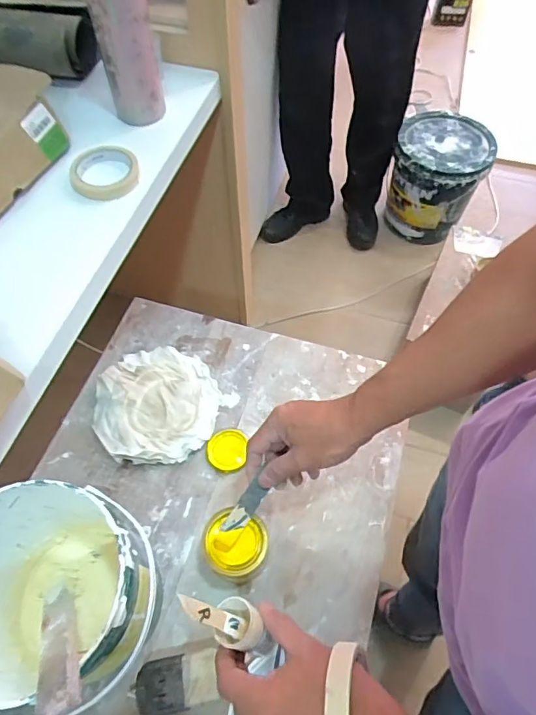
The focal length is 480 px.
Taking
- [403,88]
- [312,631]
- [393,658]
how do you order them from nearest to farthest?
[312,631], [393,658], [403,88]

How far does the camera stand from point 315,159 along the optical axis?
5.132ft

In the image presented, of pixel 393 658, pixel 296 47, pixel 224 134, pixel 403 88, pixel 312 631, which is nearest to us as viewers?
pixel 312 631

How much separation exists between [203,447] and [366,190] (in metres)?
1.284

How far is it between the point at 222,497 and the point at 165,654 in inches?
7.29

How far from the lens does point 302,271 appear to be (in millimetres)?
1673

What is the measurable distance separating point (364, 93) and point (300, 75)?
22.0cm

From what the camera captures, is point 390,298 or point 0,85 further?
point 390,298

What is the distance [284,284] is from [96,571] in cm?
118.1

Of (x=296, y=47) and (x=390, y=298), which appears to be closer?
(x=296, y=47)

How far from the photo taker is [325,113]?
1.445 metres

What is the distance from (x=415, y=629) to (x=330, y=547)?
58.9 centimetres

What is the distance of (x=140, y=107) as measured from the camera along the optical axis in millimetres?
728

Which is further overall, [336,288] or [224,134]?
[336,288]

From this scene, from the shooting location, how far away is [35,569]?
0.579 metres

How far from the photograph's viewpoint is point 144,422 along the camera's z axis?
677 mm

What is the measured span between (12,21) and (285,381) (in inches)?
27.98

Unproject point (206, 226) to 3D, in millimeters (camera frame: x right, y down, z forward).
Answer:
(-155, -328, 1207)

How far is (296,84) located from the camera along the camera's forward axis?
1321mm

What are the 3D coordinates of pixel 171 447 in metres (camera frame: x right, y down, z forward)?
(-0.132, 0.123, 0.659)

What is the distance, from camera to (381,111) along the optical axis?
4.796 feet

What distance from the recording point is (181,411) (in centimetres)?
68.5

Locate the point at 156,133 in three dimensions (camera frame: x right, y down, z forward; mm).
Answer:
(-179, -361, 774)
